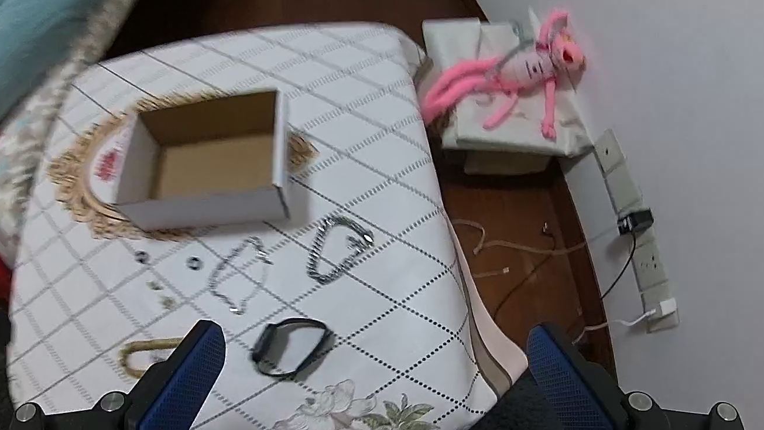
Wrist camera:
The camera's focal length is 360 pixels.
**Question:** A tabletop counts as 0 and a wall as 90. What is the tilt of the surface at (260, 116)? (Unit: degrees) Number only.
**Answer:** 87

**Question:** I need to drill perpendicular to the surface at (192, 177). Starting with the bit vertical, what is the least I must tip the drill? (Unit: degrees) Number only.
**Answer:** 1

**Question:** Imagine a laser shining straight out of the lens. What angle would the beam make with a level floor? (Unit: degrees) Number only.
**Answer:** 65

